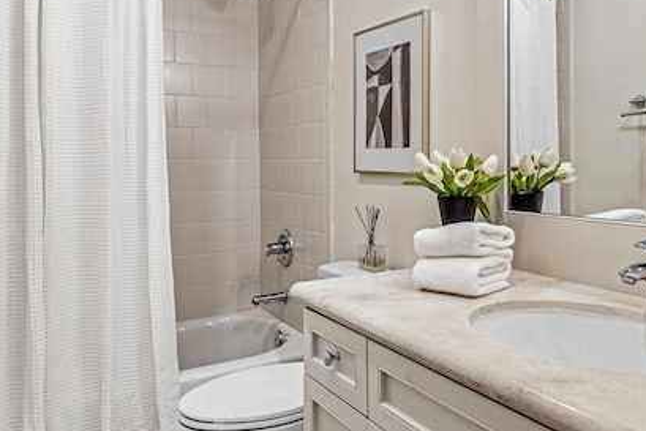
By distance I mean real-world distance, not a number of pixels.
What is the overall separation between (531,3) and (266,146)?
176cm

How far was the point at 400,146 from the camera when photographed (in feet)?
6.09

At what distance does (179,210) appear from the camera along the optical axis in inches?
110

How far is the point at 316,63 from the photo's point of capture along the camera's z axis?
7.76 feet

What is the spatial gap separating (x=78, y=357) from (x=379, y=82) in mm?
1438

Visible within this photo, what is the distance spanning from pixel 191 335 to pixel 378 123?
1.40 meters

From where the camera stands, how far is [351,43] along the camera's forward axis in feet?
6.94

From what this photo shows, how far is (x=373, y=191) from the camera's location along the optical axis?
2034 mm

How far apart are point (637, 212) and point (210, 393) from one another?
1.35m

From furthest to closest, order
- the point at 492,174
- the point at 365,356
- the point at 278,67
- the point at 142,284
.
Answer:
the point at 278,67
the point at 142,284
the point at 492,174
the point at 365,356

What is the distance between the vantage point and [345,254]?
2.23 metres

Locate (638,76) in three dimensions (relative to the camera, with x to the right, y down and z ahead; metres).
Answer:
(0.68, -0.30, 1.13)

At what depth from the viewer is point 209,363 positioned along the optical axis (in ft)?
8.92

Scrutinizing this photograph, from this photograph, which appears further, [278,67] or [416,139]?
[278,67]

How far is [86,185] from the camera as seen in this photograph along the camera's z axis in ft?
6.59

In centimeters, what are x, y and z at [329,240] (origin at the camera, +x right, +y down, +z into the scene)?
(3, 10, 232)

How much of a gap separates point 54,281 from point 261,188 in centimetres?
122

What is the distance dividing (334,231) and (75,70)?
3.70 ft

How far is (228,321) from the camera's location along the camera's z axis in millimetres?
2772

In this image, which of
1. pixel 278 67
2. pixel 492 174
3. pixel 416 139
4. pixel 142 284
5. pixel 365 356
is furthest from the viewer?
pixel 278 67

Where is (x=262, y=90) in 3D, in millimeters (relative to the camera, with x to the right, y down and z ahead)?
(-310, -658, 2895)

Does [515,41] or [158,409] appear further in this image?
[158,409]
